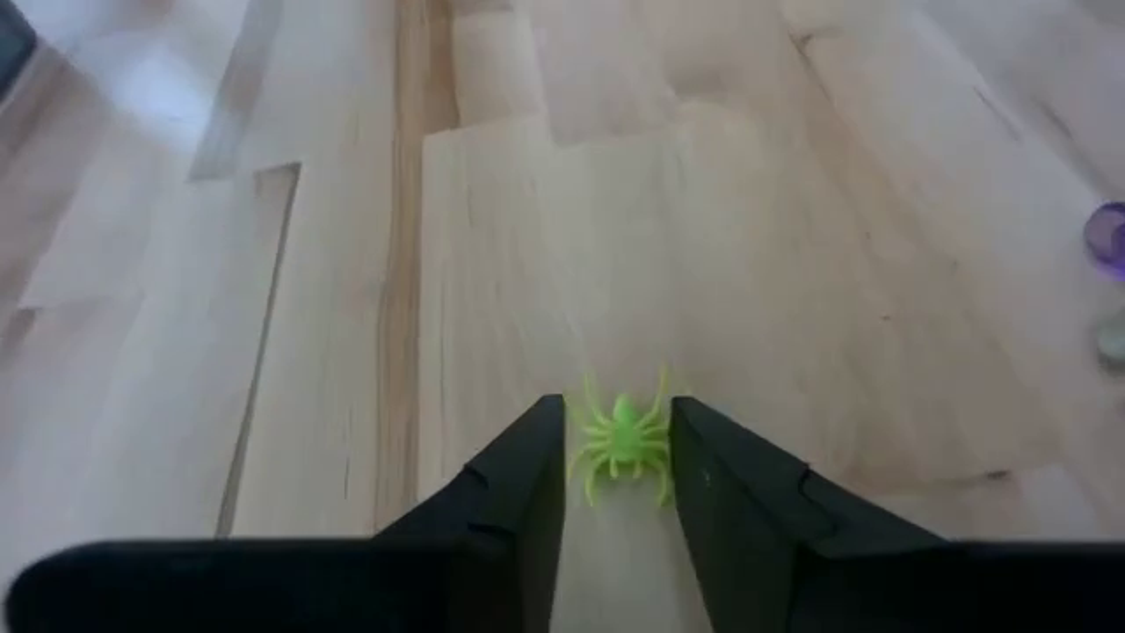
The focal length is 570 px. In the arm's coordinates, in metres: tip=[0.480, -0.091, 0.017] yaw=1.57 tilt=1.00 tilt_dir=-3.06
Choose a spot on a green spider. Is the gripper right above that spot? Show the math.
Green spider: pixel (626, 442)
Where the gripper would land: (624, 454)
Offset right in the picture ≈ 0.000 m
Offset up in the picture ≈ 0.002 m
Picture right, in the arm's axes = (cos(yaw), sin(yaw)) = (cos(1.57), sin(1.57)) = (0.001, 1.000)
Picture up, in the arm's axes = (-sin(yaw), cos(yaw)) = (-1.000, 0.001)
Move = offset right × picture right + offset up × picture up = 0.000 × (0.001, 1.000) + 0.002 × (-1.000, 0.001) = (-0.002, 0.000) m
Goal = tip + move = (0.480, -0.091) + (-0.002, 0.000) = (0.478, -0.091) m
Distance to move = √((-0.002)² + 0.000²) = 0.002 m
Lined up (within 0.02 m)? 0.002 < 0.02, so yes
